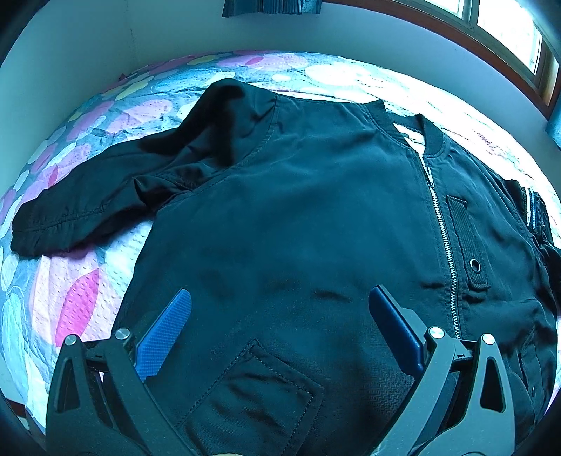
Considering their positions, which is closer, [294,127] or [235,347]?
[235,347]

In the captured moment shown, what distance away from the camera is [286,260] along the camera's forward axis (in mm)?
140

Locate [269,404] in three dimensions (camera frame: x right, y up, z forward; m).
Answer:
(-0.006, -0.092, 0.084)

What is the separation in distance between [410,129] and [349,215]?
0.232 metres

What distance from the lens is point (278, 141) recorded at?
0.214 m

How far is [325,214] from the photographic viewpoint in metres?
0.165

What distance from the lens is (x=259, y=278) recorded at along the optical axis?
0.432 feet

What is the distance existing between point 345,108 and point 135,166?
0.928 feet

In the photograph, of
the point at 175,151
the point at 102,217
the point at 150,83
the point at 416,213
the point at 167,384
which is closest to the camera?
the point at 167,384

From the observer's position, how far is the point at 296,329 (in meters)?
0.115

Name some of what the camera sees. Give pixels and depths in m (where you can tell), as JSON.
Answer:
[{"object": "jacket", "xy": [298, 210], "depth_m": 0.163}, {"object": "eyelet", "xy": [476, 264]}]

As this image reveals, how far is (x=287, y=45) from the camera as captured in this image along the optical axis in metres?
0.559

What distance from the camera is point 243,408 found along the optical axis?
8.3 cm

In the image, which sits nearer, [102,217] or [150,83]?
[102,217]

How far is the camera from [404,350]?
67 mm

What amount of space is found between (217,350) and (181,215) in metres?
0.100

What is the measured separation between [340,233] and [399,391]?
0.119 metres

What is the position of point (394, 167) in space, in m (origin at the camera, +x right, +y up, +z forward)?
(0.128, 0.067, 0.210)
